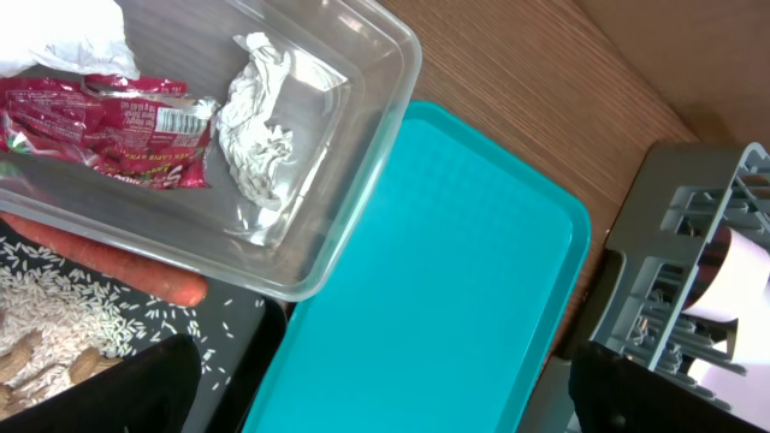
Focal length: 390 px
### Along the gripper frame's vertical axis, how far is the crumpled silvery-white wad at (266, 126) from where the gripper points? Reply in plain English.
Nudge it 0.5 cm up.

### How much space is there between your fingertips and the red wrapper at (108, 126)? Reply in plain English.
Roughly 25.8 cm.

### Lateral offset, tool tip to the crumpled silvery-white wad at (266, 126)? Reply in plain English.
Maybe 8.8 cm to the left.

### to reach the white tissue at (72, 35) do the jaws go right? True or false?
False

### How far forward must the end effector still travel before its fingertips draw even with the crumpled silvery-white wad at (266, 126)? Reply in plain English.
21.8 cm or so.

